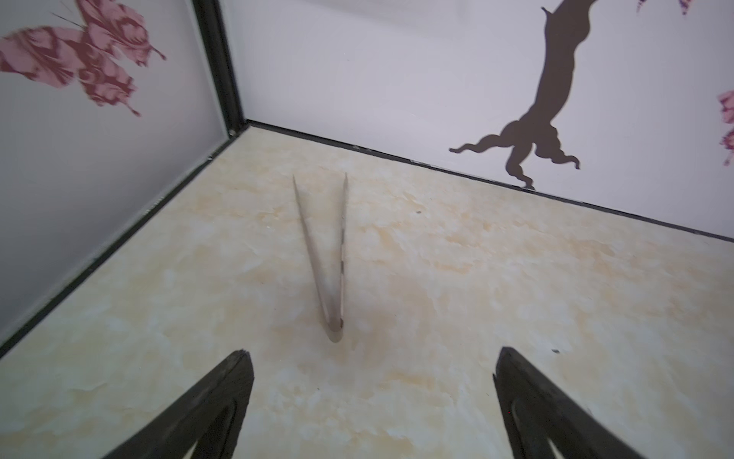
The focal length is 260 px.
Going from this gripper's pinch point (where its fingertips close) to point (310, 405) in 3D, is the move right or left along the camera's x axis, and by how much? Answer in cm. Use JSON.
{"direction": "left", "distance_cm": 5.5}

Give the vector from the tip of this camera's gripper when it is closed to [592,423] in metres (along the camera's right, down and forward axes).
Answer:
(0.049, -0.009, -0.038)

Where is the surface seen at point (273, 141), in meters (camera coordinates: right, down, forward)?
(-0.190, -0.139, 0.497)

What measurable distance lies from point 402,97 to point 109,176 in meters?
0.46

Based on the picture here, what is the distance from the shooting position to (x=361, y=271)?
33.3 centimetres

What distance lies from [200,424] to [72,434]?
0.25 metres

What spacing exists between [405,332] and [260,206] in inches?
10.37

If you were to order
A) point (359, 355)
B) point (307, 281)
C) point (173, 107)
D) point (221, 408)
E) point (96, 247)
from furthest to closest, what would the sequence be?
1. point (173, 107)
2. point (96, 247)
3. point (307, 281)
4. point (359, 355)
5. point (221, 408)

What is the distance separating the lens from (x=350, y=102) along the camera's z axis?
0.50 m

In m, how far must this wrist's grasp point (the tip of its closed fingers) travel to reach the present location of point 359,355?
0.19

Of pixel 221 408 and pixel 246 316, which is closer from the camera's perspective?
pixel 221 408

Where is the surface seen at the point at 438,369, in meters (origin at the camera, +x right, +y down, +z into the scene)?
(0.069, 0.147, 0.267)

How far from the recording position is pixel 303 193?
414 mm

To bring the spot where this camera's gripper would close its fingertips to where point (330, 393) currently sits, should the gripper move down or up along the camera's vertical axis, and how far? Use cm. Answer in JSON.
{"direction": "down", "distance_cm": 10.3}

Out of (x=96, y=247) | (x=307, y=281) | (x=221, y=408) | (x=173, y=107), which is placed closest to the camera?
(x=221, y=408)

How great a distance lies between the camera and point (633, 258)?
42.0 centimetres

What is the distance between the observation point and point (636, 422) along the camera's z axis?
0.26 m

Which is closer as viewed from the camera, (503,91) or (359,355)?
(359,355)

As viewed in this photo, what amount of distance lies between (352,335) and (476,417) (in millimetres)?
138

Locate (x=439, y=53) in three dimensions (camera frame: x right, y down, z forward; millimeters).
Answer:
(113, -257, 428)

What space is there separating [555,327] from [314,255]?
0.32 m

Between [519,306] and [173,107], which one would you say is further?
[173,107]

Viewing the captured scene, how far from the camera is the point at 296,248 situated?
13.50 inches

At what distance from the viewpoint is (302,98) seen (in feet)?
1.68

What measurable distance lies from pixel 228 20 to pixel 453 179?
0.48 m

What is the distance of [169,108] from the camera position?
411mm

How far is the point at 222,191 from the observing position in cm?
39.3
